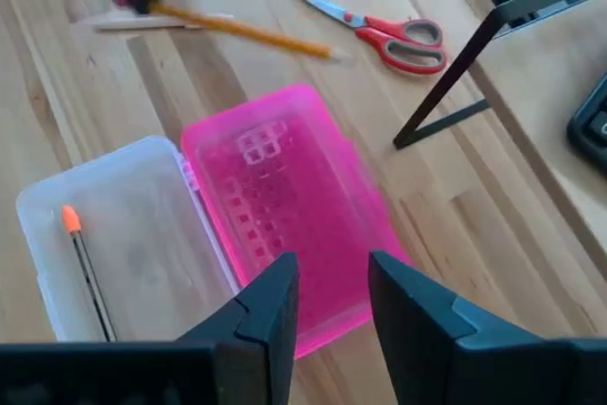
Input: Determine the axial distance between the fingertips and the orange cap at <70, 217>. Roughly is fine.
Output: 8 in
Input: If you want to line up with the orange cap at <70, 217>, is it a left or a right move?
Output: left
